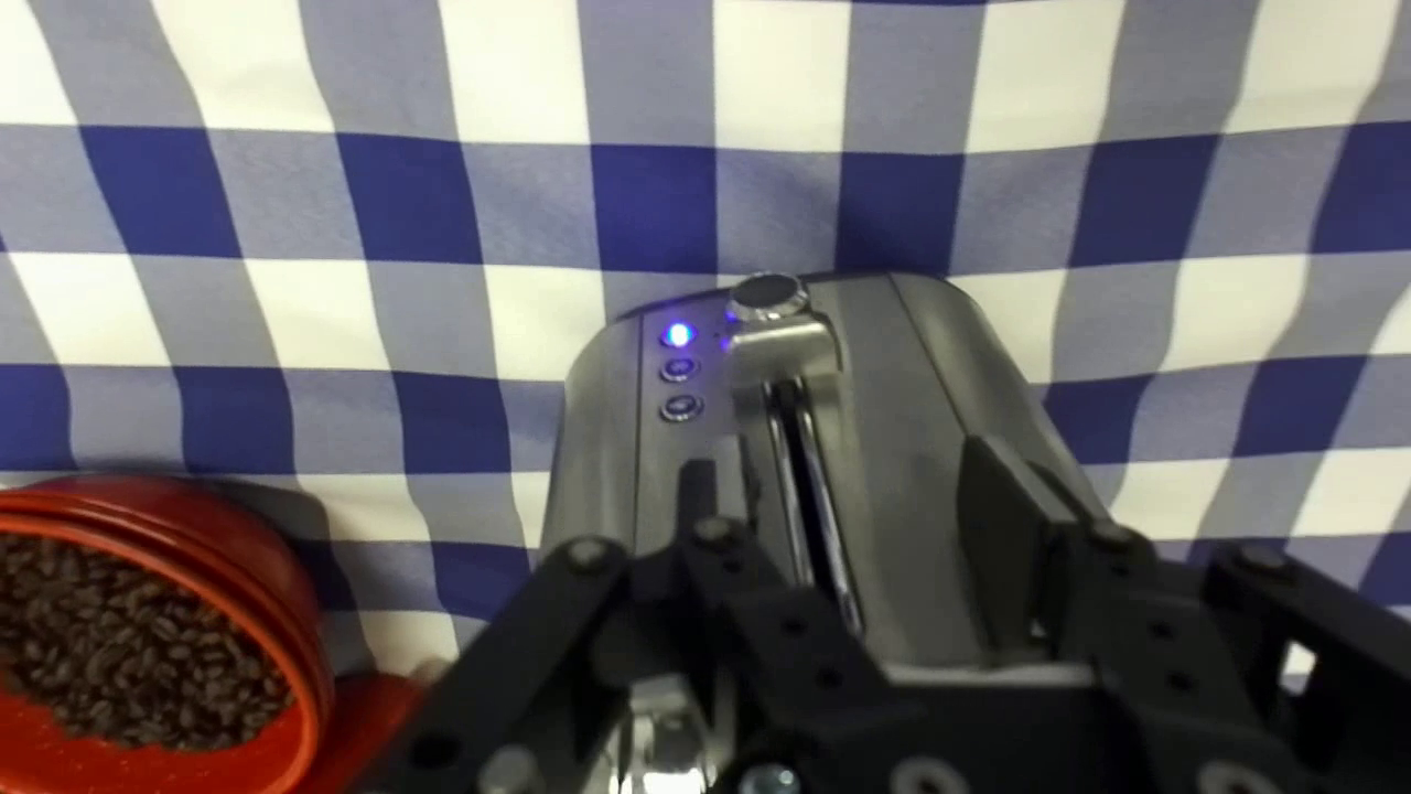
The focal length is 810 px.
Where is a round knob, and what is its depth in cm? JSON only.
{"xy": [766, 296], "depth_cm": 23.2}
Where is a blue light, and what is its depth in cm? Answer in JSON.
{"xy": [678, 334], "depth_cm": 24.8}
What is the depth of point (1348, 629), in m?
0.10
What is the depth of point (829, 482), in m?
0.18
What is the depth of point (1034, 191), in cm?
26.5
